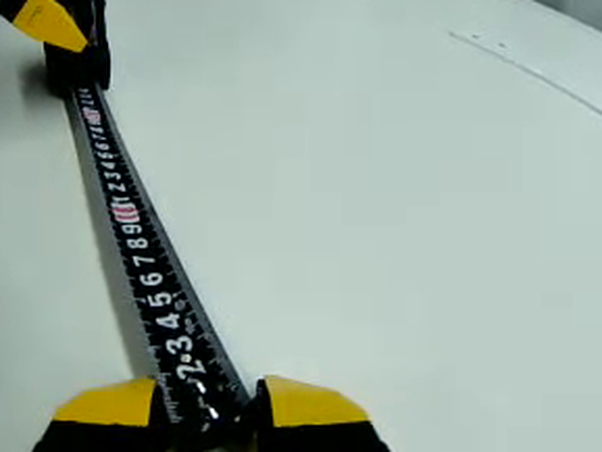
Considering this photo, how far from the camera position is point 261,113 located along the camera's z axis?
0.888ft

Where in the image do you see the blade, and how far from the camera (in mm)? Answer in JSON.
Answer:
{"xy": [144, 265], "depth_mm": 152}

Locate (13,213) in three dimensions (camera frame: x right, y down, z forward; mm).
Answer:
(-134, -3, 175)

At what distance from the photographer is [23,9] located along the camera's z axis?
0.205 metres

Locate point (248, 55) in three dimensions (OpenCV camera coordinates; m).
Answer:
(-0.041, -0.142, 0.345)

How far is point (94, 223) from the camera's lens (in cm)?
18.0

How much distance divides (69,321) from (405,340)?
122 mm

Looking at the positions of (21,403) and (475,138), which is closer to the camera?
(21,403)

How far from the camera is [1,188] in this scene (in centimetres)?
18.7

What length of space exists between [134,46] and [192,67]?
0.259 ft

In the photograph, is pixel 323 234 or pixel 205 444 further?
pixel 323 234

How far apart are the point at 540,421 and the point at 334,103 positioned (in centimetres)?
23.2

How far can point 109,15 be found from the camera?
0.423 meters

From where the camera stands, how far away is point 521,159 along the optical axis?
268mm

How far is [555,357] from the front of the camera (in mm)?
155

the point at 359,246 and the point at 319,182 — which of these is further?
the point at 319,182

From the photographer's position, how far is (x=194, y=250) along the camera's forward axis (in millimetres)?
177

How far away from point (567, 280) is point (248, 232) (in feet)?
0.518
